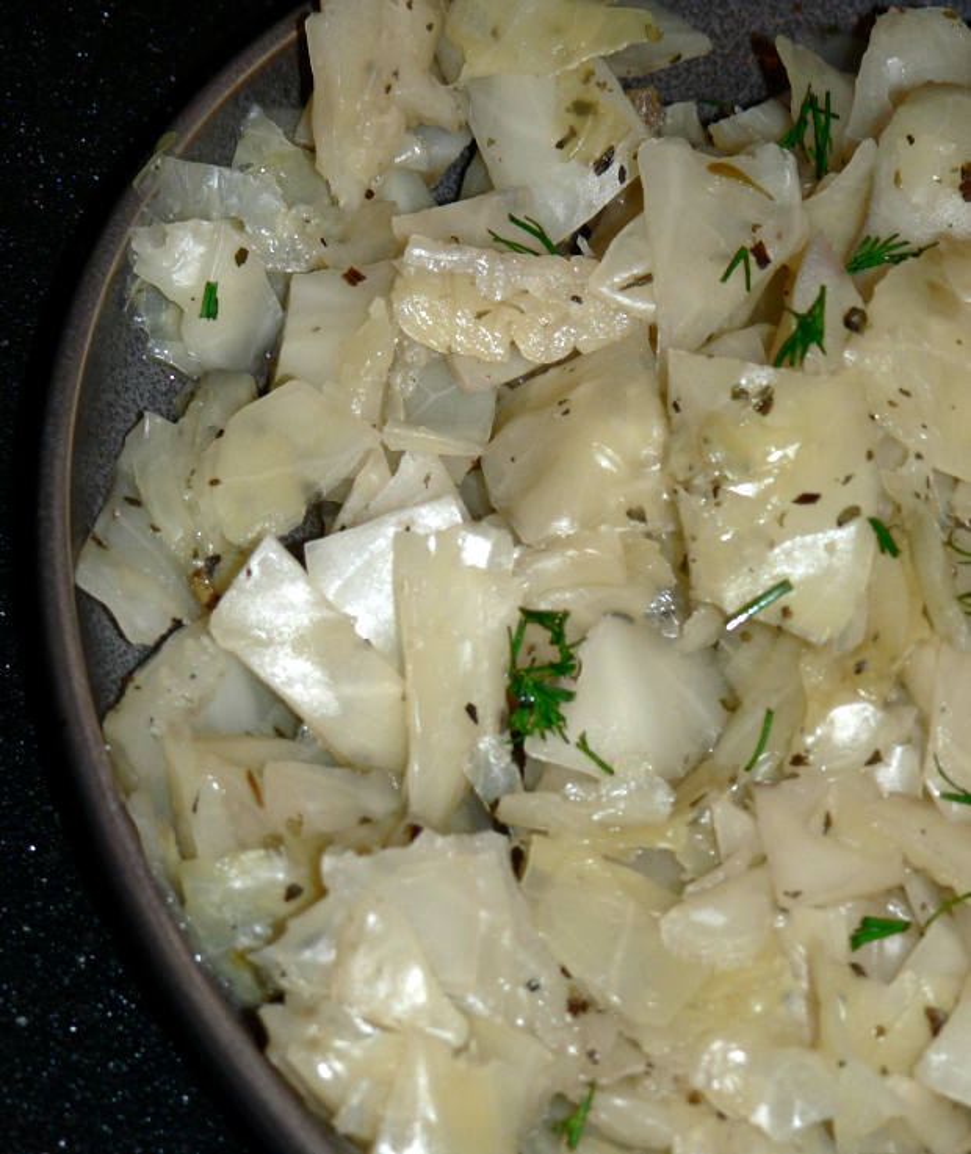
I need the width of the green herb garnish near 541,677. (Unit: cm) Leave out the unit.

1.1

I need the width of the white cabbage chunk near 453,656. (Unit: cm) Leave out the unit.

1.7

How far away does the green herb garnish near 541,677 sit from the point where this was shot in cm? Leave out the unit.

34.2

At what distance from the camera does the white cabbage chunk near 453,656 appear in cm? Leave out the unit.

33.8

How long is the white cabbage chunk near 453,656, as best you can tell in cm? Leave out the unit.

4.9

